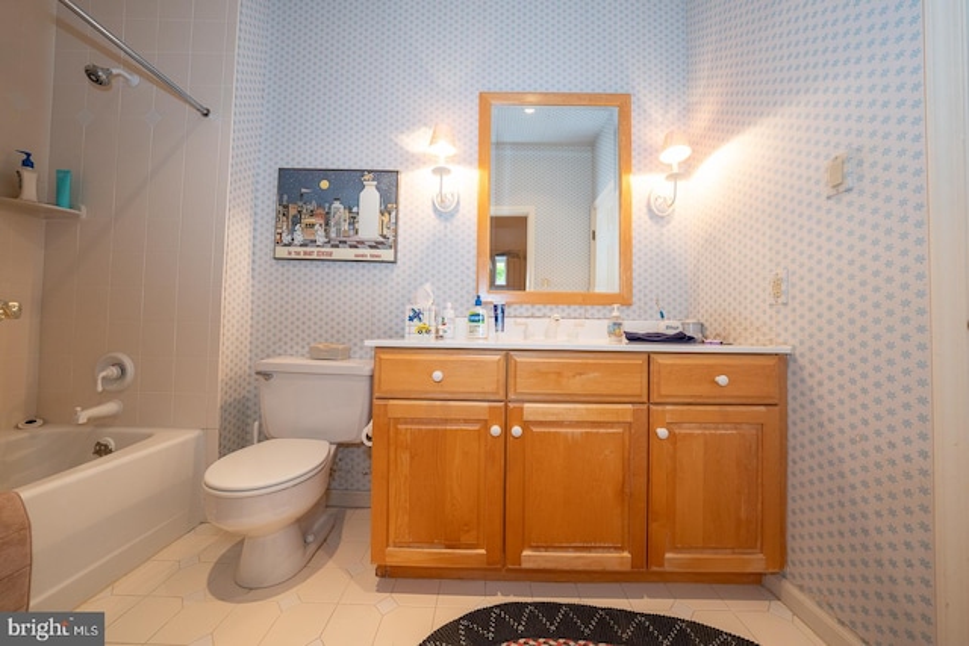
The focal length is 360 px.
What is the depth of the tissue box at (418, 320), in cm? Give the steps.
Edge pixels: (420, 306), (420, 339)
Real size ≈ 14.6 cm
Apparent size = 339 − 306 = 33 px
Distance = focal length × real size / apparent size = 360 × 14.6 / 33 = 159.3 cm
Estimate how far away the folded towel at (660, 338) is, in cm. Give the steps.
Edge pixels: (624, 337), (694, 337)
Real size ≈ 27.3 cm
Apparent size = 694 − 624 = 70 px
Distance = focal length × real size / apparent size = 360 × 27.3 / 70 = 140.4 cm
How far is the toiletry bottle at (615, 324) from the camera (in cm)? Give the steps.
Edge pixels: (613, 306), (618, 343)
Real size ≈ 16.6 cm
Apparent size = √((618 − 613)² + (343 − 306)²) = 37 px
Distance = focal length × real size / apparent size = 360 × 16.6 / 37 = 161.5 cm
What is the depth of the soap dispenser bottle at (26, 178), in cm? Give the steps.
Edge pixels: (27, 150), (27, 200)
Real size ≈ 21.4 cm
Apparent size = 200 − 150 = 50 px
Distance = focal length × real size / apparent size = 360 × 21.4 / 50 = 154.1 cm
